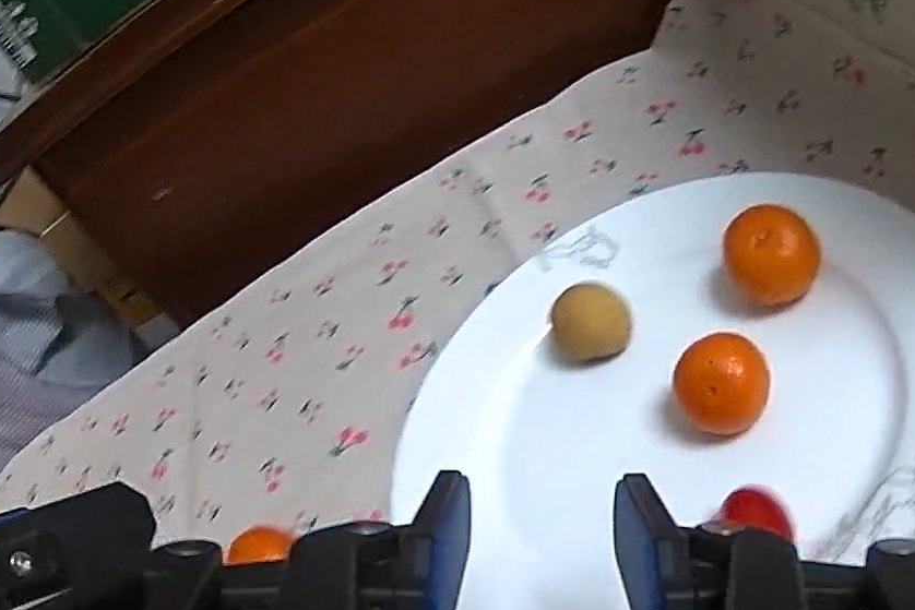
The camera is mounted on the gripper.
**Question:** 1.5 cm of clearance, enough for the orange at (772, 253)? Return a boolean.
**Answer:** false

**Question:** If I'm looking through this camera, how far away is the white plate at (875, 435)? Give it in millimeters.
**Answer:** about 219 mm

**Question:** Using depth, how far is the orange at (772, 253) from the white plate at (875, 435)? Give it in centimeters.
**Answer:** about 6.9 cm

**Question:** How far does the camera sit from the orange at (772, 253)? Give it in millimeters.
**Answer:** about 256 mm

